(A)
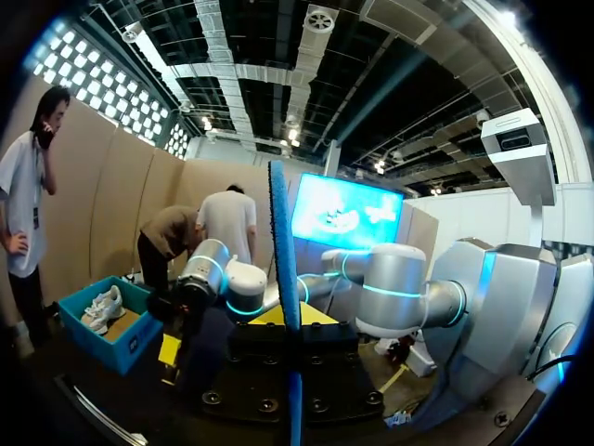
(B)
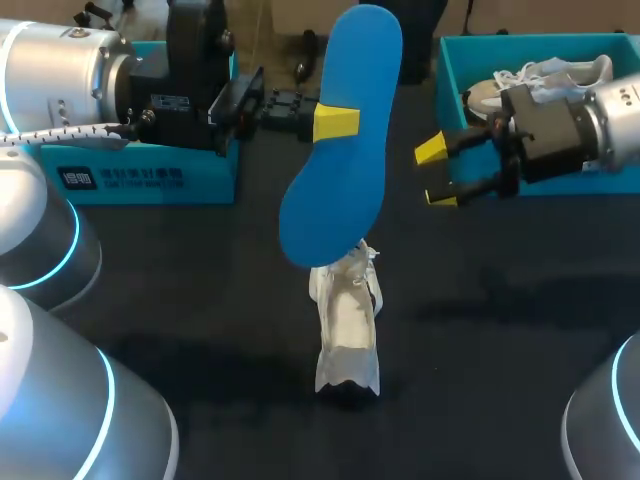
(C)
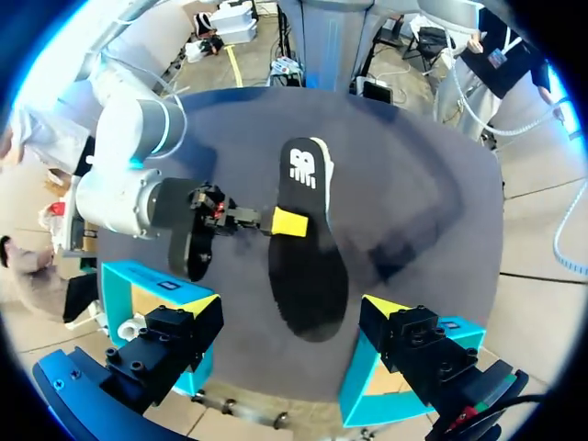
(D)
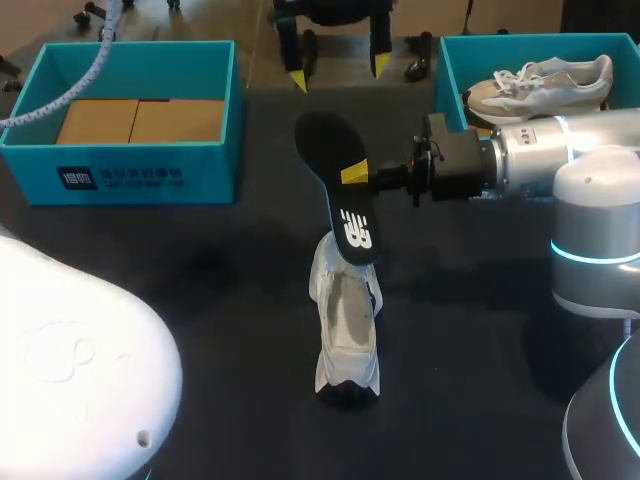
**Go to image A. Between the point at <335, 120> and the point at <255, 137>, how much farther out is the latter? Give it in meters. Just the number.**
1.57

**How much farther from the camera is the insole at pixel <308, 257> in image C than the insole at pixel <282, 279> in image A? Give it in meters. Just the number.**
0.13

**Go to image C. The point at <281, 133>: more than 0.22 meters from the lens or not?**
yes

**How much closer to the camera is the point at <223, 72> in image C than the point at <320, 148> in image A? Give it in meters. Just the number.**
5.99

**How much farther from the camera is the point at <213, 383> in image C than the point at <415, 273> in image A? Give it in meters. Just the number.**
0.15

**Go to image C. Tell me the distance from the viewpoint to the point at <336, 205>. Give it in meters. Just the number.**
0.47

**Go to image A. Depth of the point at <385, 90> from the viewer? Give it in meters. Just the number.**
3.33

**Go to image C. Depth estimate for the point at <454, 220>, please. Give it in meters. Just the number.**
0.44

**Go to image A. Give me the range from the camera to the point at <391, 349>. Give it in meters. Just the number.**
1.81

